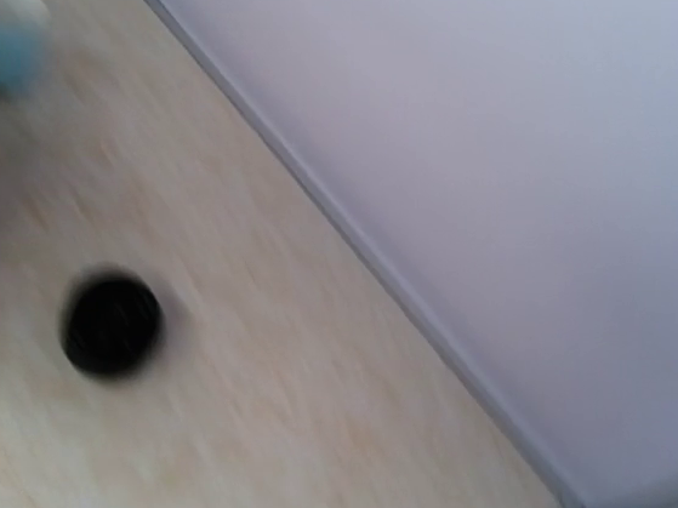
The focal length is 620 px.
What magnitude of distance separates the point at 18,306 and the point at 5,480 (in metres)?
0.172

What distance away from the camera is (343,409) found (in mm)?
652

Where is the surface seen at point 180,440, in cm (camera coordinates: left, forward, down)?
(14.9, 55.8, 17.6)

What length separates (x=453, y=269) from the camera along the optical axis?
739mm

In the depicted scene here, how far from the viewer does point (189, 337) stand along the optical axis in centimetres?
62.4

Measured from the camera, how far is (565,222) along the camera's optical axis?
0.615 metres

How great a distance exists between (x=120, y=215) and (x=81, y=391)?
8.46 inches

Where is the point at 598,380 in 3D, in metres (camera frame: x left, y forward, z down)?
(-0.286, 0.649, 0.139)

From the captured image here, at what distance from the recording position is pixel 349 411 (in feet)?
2.142

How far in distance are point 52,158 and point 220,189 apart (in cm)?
20.5

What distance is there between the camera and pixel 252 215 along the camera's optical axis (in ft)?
2.473

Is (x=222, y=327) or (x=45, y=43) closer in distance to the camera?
(x=222, y=327)

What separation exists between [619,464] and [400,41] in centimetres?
54.6

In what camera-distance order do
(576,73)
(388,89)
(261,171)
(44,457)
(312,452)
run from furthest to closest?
(261,171), (388,89), (312,452), (576,73), (44,457)

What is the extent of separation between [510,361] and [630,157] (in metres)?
0.294

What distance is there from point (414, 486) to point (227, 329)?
0.259m

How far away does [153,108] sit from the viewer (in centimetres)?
78.6

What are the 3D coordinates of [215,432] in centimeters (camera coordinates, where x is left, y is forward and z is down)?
(11.9, 57.7, 17.2)

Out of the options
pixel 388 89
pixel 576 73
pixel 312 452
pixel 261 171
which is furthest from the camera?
pixel 261 171

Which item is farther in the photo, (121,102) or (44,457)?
(121,102)

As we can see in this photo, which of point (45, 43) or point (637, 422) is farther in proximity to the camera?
point (45, 43)

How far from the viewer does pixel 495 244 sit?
68.5 centimetres

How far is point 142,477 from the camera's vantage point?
52.4cm
